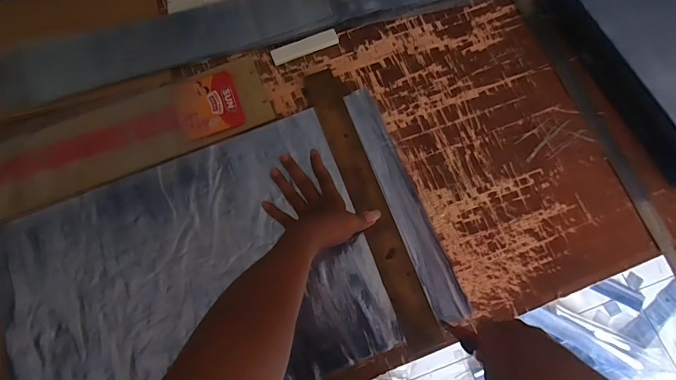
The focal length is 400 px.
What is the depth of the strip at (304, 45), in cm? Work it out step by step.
Opposite edges: (272, 59), (337, 35)
Actual span: about 11.5 cm
Span in the image = sqrt((337 - 272)^2 + (59 - 35)^2) = 69 px
Depth = focal length * actual span / span in the image = 400 * 11.5 / 69 = 66.7 cm
